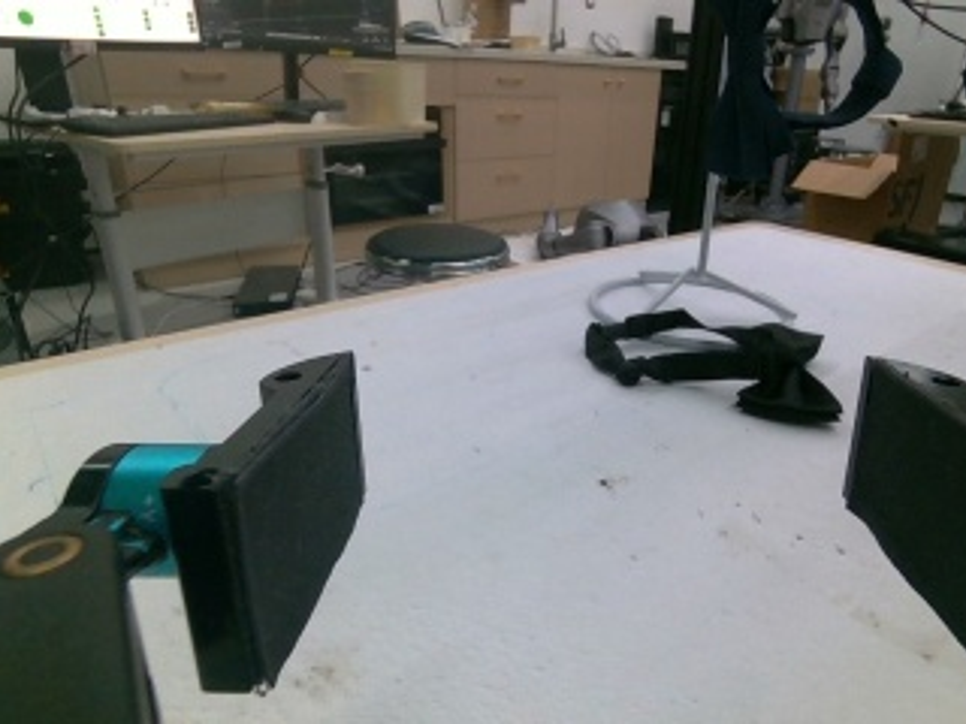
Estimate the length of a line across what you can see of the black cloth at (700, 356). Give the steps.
Real size ≈ 12.5 cm
Opposite edges: (586, 334), (820, 380)
Apparent size = √((820 − 586)² + (380 − 334)²) = 238 px
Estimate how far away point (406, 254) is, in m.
1.364
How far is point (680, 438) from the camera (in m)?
0.296
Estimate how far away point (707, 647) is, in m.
0.190
